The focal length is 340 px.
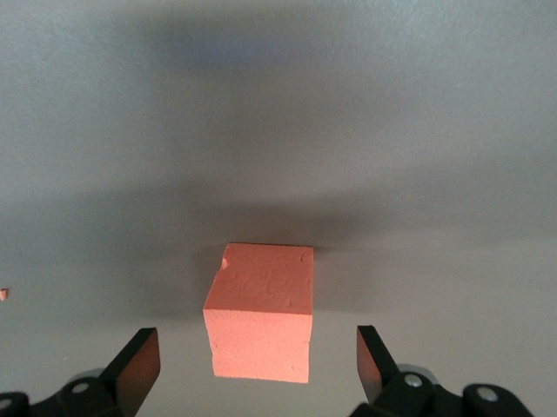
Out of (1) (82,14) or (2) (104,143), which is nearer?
(1) (82,14)

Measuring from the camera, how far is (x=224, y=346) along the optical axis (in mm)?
204

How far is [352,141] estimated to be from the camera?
0.640 feet

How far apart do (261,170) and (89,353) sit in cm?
26.4

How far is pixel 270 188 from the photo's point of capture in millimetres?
216

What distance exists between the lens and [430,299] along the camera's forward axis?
0.819ft

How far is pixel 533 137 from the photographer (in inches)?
7.26

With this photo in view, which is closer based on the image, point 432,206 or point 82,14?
point 82,14

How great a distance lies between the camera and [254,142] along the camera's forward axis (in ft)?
0.66

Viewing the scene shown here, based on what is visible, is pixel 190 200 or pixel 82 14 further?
pixel 190 200

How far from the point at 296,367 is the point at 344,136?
14.3 centimetres

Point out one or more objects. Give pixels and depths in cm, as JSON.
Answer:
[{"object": "block", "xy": [259, 311], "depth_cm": 18.9}]

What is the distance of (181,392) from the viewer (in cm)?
34.1

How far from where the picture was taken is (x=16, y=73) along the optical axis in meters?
0.19

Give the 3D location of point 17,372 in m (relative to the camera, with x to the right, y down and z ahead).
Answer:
(-0.275, 0.170, 0.350)

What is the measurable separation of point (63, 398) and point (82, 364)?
0.944ft

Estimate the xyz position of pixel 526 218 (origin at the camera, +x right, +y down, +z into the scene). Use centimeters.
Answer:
(15.4, 0.5, 20.9)

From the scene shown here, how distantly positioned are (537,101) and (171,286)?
267 mm
